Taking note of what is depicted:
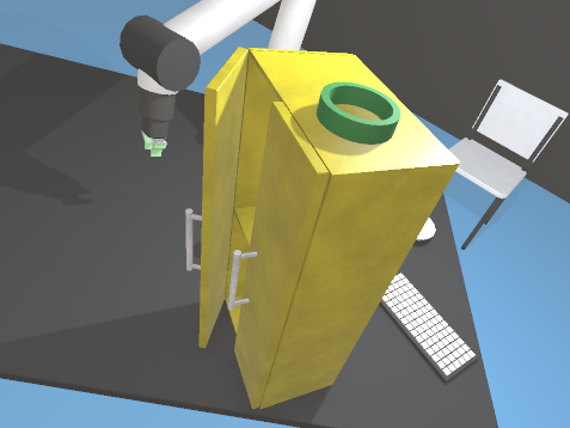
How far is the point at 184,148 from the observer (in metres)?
1.366

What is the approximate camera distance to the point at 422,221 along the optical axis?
501mm

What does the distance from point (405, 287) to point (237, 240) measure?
0.506 metres

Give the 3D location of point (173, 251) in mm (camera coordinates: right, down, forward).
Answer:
(-282, 98, 1042)

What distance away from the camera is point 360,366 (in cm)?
88.0

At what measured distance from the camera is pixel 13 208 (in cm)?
106.3

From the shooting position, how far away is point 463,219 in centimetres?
263.9

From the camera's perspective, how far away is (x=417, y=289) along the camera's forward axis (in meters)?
1.058

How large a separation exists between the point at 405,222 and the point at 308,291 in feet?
0.505

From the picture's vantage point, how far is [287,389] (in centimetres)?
75.6

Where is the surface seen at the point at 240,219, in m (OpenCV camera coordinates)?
(-0.079, 0.011, 0.738)

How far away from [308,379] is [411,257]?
0.559 metres

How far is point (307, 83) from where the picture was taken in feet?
1.707

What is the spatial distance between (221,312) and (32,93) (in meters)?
1.067

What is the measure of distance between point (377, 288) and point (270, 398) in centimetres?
34.2

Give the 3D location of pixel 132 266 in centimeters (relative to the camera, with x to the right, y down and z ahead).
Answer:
(-36.6, 12.7, 98.9)

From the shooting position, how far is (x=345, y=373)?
2.830 ft

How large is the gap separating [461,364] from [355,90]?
2.431ft
